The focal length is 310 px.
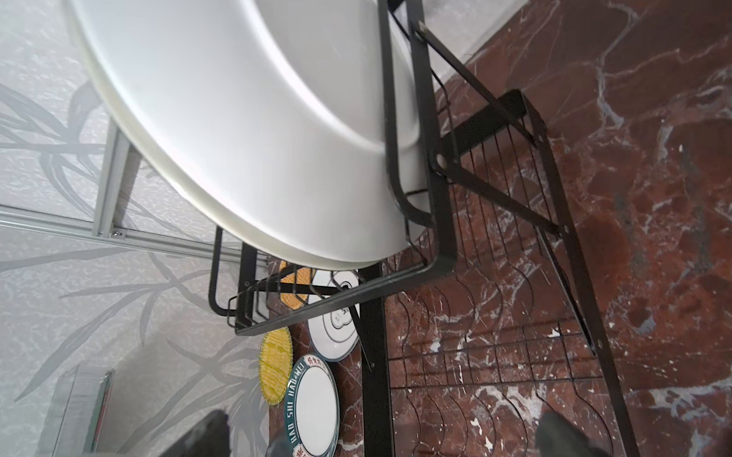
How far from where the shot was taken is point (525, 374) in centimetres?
32.5

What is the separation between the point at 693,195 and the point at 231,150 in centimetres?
36.1

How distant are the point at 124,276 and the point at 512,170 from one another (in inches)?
34.91

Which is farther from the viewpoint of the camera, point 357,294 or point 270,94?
point 357,294

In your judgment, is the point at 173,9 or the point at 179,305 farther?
the point at 179,305

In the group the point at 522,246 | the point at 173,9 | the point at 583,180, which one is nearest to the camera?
the point at 173,9

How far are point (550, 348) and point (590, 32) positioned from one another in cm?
33.7

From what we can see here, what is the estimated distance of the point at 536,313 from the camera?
33.1 centimetres

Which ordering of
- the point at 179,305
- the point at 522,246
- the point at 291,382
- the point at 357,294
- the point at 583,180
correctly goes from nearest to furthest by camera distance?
the point at 357,294 < the point at 583,180 < the point at 522,246 < the point at 291,382 < the point at 179,305

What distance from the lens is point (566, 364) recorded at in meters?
0.298

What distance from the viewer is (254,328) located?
0.291 metres

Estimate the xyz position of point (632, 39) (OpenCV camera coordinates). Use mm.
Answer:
(278, -182, 319)

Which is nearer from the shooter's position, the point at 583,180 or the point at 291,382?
the point at 583,180

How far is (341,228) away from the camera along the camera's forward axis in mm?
134

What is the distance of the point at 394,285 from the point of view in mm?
168

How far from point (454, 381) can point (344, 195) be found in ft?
1.146

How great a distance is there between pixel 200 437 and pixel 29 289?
0.883 metres

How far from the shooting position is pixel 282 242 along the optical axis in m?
0.122

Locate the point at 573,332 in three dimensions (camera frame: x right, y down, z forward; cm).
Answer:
(21.2, 9.9, 29.9)

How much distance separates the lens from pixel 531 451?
0.994 ft

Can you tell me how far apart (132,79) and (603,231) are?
0.372m

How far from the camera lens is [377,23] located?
0.181 metres

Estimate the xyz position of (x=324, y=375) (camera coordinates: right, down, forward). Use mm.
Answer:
(-80, 270, 594)
